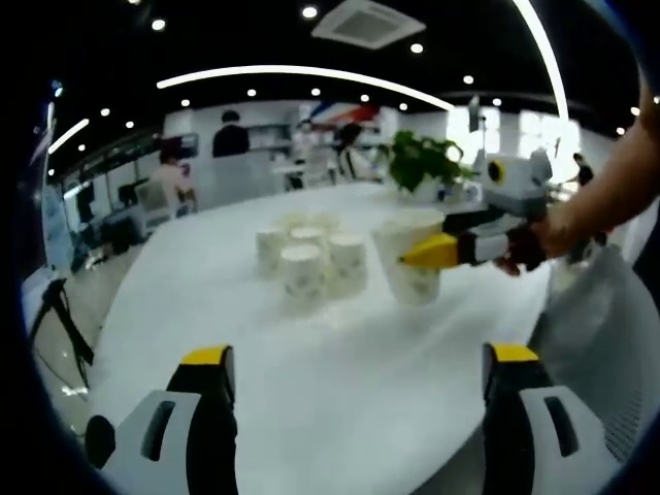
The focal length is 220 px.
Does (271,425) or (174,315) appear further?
(174,315)

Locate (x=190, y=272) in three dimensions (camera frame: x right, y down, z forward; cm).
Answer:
(-35.6, 4.2, 38.4)

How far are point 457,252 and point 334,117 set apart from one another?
5799 mm

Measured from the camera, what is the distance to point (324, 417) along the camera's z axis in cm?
15.9

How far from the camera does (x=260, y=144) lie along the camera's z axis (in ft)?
13.514

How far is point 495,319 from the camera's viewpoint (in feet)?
0.854

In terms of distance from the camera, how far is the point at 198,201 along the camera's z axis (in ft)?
2.909

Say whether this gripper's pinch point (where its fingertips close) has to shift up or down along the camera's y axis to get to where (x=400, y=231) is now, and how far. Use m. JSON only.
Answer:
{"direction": "up", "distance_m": 0.069}

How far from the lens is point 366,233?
561 mm

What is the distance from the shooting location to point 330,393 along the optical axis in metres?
0.183

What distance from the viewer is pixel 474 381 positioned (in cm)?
17.9

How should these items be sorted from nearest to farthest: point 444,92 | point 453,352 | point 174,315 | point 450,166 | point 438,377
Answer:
point 438,377
point 453,352
point 174,315
point 450,166
point 444,92

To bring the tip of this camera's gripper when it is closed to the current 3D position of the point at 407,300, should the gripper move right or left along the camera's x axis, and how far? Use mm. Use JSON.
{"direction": "right", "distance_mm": 58}

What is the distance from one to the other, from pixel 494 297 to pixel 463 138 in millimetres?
5692

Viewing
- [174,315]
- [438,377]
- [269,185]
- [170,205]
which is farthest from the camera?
[170,205]

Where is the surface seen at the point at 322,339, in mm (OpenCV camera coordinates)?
(-37, 104, 250)

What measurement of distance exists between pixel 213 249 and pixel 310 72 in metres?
4.061

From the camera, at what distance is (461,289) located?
333 mm

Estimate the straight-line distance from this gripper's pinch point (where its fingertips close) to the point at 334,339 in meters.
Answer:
0.137

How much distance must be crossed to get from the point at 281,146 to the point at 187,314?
505.3 cm

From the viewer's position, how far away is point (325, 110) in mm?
4622

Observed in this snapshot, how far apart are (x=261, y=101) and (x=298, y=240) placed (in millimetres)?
5218

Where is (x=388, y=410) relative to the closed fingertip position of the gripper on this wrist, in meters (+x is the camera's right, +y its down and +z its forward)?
(0.036, 0.095, 0.040)

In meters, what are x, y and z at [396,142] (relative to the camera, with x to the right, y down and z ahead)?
(0.169, -0.426, 0.757)

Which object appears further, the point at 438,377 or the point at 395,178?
the point at 395,178

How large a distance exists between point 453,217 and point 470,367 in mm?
177

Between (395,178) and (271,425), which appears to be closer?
(271,425)
